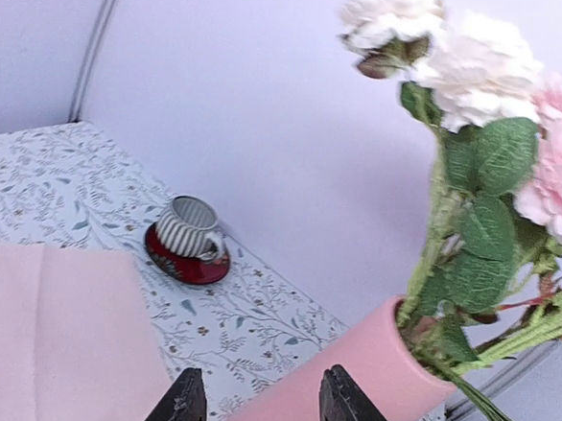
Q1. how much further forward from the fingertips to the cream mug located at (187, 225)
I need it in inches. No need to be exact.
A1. 15 inches

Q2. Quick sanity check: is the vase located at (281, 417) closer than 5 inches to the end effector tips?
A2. no

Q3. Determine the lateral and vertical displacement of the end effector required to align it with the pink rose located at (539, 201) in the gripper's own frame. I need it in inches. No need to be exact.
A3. 5 inches to the right / 2 inches up

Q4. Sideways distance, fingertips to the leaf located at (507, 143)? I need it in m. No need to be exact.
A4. 0.11 meters to the right

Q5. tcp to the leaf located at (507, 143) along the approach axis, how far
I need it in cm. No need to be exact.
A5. 5 centimeters

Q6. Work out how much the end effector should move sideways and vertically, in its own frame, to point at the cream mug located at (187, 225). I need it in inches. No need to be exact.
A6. 4 inches to the left / 6 inches down

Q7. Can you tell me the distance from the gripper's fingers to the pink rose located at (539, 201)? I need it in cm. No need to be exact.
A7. 14 centimeters

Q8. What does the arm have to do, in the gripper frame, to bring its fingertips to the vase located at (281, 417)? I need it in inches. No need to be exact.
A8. 1 inch to the right / 7 inches down / 3 inches forward

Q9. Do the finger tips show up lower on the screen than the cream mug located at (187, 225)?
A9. yes

